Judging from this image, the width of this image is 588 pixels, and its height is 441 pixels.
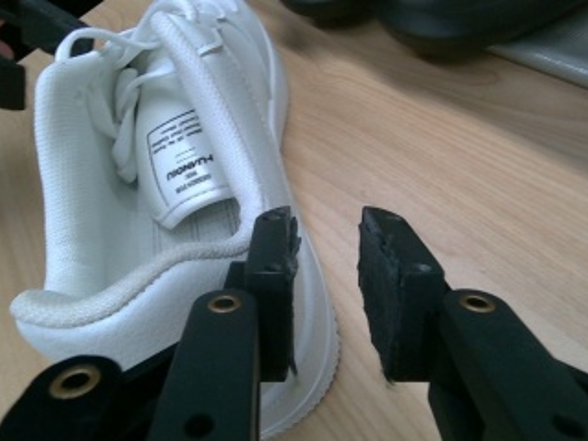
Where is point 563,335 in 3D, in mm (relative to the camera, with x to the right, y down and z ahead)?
(94, 40, 138)

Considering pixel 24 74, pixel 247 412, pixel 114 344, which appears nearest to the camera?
pixel 247 412

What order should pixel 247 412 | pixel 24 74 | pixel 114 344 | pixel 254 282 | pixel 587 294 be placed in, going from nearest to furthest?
pixel 247 412 < pixel 254 282 < pixel 114 344 < pixel 587 294 < pixel 24 74

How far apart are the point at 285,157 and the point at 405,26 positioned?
91 mm

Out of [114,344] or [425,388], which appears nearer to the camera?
[114,344]

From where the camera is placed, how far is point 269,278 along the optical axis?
7.3cm

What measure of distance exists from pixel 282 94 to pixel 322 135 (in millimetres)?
35

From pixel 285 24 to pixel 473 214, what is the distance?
20.9 centimetres

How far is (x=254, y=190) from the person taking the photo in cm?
13.9

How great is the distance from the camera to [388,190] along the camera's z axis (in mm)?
193

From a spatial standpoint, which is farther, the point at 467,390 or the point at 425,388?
the point at 425,388

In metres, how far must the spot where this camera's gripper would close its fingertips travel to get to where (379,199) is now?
0.087

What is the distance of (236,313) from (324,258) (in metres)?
0.118

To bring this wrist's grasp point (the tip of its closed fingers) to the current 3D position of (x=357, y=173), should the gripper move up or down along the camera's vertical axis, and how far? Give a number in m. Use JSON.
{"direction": "up", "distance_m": 0.030}

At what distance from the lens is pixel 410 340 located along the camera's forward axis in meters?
0.078

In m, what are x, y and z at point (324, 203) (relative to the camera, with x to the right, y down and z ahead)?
(0.015, -0.009, 0.201)

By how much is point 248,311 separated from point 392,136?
164mm

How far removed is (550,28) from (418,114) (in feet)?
0.265

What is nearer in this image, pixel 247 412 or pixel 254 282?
pixel 247 412

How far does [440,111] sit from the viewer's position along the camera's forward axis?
0.209 m

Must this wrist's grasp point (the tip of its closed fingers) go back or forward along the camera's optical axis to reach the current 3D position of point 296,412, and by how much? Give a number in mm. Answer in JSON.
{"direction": "forward", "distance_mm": 22}

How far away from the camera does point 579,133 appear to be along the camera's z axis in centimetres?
17.7

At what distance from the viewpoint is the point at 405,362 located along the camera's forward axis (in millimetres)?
79

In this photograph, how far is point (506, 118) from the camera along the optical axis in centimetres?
19.3

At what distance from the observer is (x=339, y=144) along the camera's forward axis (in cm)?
21.9

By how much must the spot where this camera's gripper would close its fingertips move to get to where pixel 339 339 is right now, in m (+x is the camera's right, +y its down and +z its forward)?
(0.009, 0.041, 0.048)

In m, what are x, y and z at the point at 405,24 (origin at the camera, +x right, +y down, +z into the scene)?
(0.057, -0.100, 0.202)
